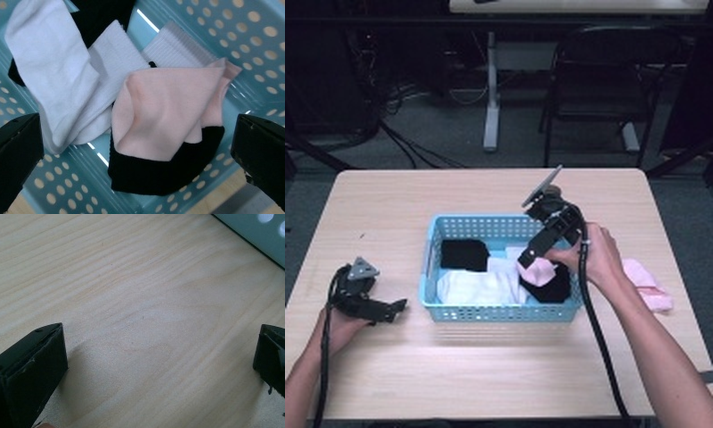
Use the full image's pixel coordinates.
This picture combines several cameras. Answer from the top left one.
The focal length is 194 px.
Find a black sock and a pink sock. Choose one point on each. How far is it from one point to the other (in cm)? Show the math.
Black sock: pixel (153, 174), depth ≈ 18.5 cm
Pink sock: pixel (167, 107), depth ≈ 16.7 cm
Gap in the image plane ≈ 6.5 cm
Depth gap = 18.5 − 16.7 = 1.8 cm
Total distance = √(gap in the image plane² + depth gap²) = √(6.5² + 1.8²) = 6.7 cm
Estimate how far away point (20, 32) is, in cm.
22.4
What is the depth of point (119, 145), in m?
0.168
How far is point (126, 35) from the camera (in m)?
0.193
